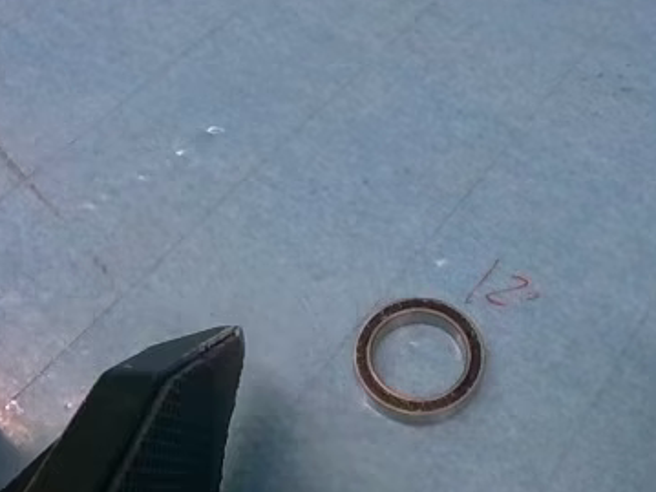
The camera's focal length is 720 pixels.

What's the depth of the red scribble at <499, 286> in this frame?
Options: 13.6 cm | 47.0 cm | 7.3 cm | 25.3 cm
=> 13.6 cm
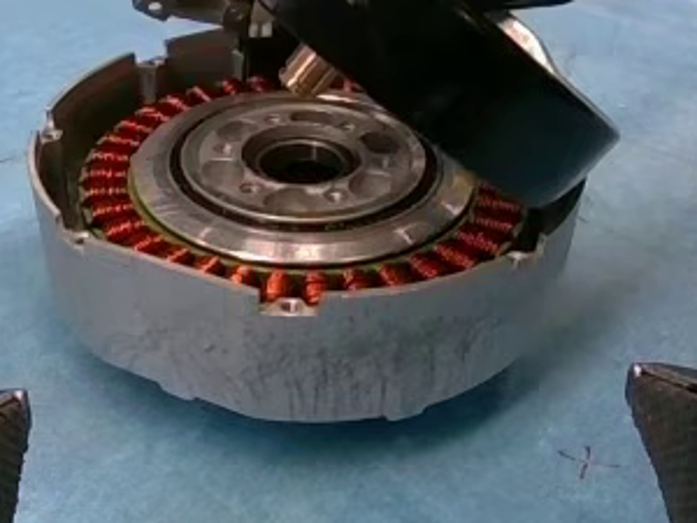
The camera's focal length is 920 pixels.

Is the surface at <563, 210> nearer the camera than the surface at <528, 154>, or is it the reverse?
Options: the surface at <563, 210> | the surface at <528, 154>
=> the surface at <528, 154>
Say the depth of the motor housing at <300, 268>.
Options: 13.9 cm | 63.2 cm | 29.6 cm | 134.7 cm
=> 13.9 cm
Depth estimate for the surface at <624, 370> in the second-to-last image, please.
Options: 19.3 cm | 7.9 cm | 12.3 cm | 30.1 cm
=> 12.3 cm
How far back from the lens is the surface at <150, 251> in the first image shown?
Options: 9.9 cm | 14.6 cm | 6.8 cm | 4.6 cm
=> 14.6 cm
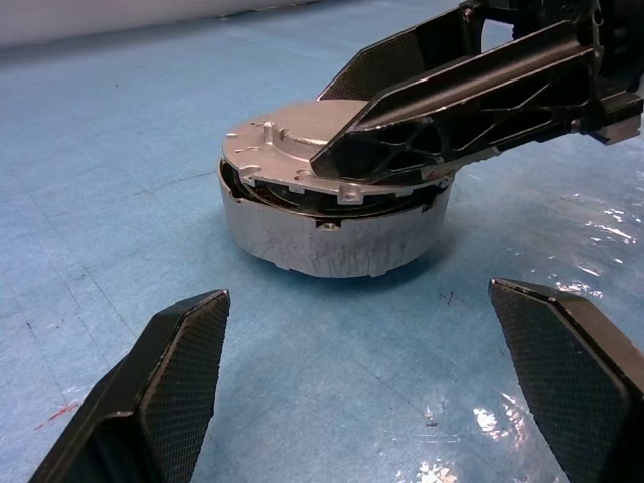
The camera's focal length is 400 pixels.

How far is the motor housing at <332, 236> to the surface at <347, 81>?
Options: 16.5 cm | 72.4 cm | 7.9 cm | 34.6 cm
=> 7.9 cm
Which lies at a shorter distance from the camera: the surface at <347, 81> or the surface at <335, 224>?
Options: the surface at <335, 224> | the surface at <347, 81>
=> the surface at <335, 224>
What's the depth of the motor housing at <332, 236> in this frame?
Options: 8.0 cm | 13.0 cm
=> 13.0 cm
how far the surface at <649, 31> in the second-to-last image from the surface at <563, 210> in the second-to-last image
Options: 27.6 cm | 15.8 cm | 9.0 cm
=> 15.8 cm
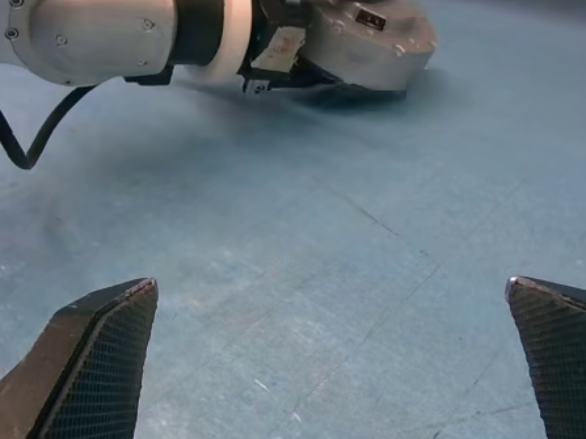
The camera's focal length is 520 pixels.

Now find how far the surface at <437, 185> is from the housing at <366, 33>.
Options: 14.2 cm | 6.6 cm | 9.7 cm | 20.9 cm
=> 9.7 cm
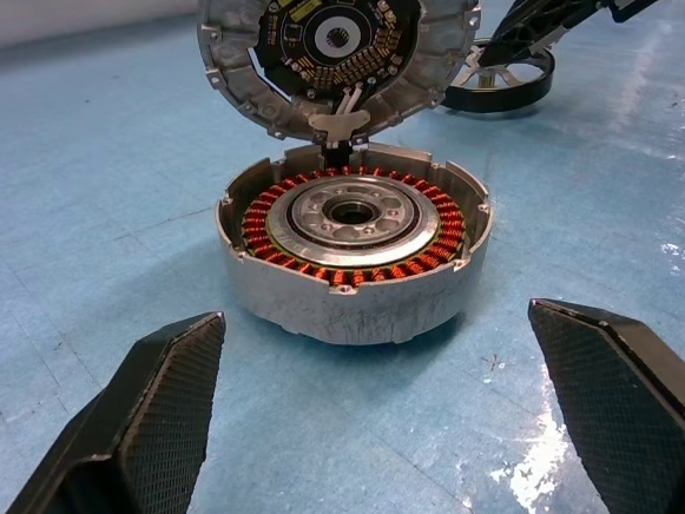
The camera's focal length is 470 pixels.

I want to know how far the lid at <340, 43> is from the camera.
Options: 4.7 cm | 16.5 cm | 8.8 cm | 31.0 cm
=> 16.5 cm
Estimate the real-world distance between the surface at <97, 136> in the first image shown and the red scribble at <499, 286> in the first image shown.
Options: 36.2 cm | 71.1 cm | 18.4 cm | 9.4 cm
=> 9.4 cm
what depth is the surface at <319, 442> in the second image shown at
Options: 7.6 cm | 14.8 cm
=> 14.8 cm
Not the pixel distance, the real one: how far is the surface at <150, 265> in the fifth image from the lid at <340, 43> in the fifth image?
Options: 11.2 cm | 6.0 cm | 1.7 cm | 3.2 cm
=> 11.2 cm
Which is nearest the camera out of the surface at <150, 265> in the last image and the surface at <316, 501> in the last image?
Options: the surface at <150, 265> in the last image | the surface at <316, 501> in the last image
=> the surface at <316, 501> in the last image
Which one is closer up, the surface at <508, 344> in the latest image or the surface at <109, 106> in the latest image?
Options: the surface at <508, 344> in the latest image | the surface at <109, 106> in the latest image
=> the surface at <508, 344> in the latest image
